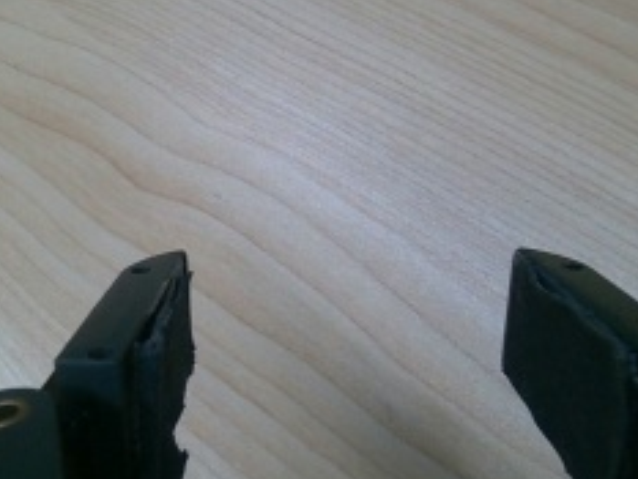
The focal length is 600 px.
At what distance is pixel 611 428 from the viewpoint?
0.07 metres

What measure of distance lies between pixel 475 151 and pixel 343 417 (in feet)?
0.27

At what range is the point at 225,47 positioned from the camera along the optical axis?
19.4cm

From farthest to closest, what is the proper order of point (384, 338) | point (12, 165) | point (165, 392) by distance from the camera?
point (12, 165) → point (384, 338) → point (165, 392)

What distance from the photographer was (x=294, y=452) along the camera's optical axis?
137mm

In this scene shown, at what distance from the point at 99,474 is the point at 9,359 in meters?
0.10

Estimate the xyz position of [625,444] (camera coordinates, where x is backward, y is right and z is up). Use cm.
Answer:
(-7.0, 3.6, -2.4)

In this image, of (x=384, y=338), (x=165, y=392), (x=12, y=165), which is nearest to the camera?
(x=165, y=392)

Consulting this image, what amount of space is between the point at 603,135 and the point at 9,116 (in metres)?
0.18

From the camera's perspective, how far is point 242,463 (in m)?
0.14

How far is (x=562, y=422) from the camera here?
8.4 centimetres

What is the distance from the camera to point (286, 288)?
155 millimetres

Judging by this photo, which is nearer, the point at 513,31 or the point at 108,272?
the point at 108,272

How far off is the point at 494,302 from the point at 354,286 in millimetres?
35

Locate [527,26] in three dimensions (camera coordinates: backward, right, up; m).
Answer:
(-0.185, 0.064, 0.065)

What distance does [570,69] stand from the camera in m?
0.18

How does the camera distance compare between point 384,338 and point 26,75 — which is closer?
point 384,338

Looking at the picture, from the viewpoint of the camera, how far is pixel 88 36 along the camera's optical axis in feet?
0.66

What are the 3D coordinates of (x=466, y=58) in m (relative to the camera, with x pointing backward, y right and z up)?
(-0.182, 0.044, 0.055)

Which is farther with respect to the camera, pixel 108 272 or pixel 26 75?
pixel 26 75

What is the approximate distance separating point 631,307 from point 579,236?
0.08m

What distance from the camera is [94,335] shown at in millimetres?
71

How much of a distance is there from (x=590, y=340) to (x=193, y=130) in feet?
0.44
